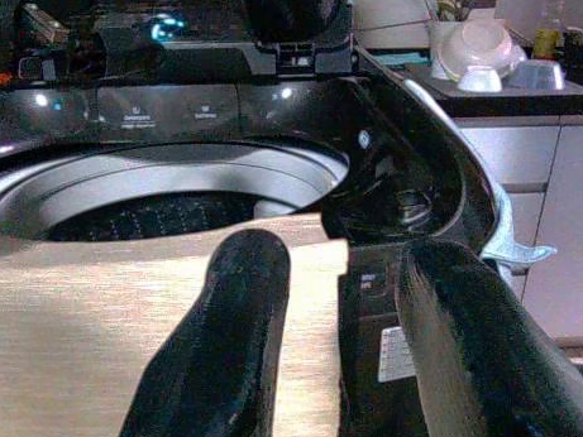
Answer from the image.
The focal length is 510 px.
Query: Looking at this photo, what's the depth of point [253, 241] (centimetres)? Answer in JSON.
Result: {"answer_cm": 9.6}
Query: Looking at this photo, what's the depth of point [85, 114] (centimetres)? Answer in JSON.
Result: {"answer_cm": 65.2}
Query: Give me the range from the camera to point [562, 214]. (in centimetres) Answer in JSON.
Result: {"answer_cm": 99.7}
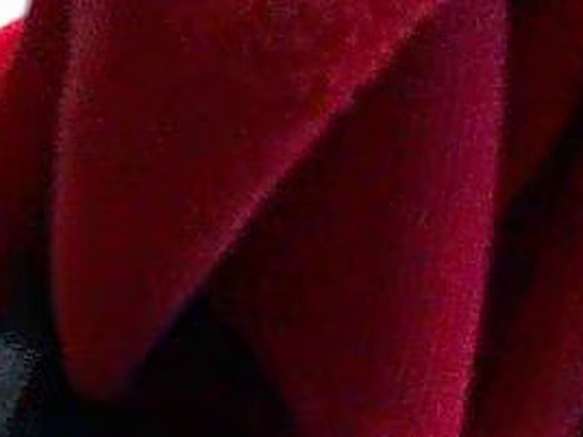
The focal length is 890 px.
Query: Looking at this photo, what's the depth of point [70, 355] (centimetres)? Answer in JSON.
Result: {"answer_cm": 7.3}
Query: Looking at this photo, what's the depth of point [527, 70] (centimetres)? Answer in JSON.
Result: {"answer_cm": 6.8}
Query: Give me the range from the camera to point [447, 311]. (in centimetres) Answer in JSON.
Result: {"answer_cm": 6.2}
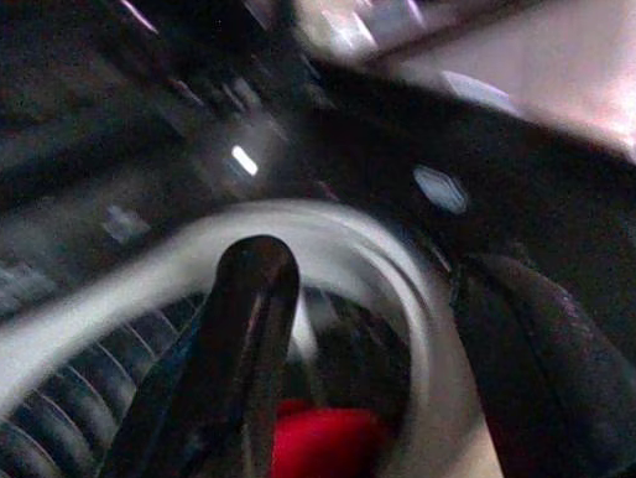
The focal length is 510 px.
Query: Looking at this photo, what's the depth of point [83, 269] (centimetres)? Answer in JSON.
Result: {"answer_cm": 42.1}
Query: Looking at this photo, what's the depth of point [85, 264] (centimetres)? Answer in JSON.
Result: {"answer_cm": 42.1}
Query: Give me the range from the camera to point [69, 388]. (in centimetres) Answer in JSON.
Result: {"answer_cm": 49.7}
